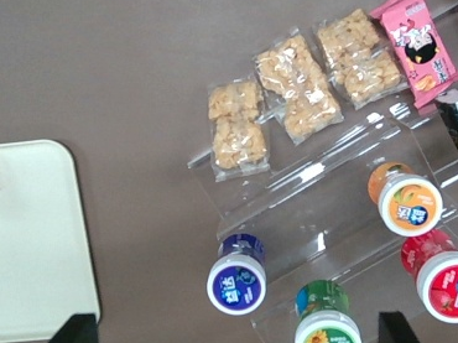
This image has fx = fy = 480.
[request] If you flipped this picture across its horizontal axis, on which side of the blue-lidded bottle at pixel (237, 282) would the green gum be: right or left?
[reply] Right
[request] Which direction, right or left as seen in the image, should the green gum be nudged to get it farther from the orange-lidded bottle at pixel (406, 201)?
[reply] Left
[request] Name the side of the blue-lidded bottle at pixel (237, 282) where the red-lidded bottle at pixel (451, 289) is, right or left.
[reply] Right
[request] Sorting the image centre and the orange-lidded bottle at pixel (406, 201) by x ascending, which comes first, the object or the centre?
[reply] The centre
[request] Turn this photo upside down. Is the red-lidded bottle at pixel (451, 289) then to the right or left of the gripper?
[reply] Left
